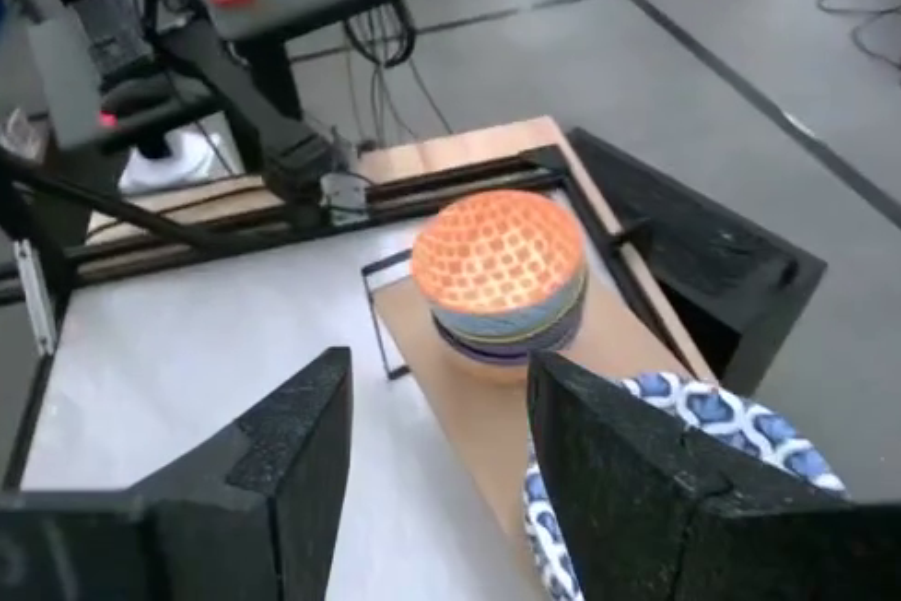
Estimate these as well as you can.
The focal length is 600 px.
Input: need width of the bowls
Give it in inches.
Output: Somewhere near 4.8 in.
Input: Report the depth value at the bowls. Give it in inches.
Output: It's about 16.2 in away.
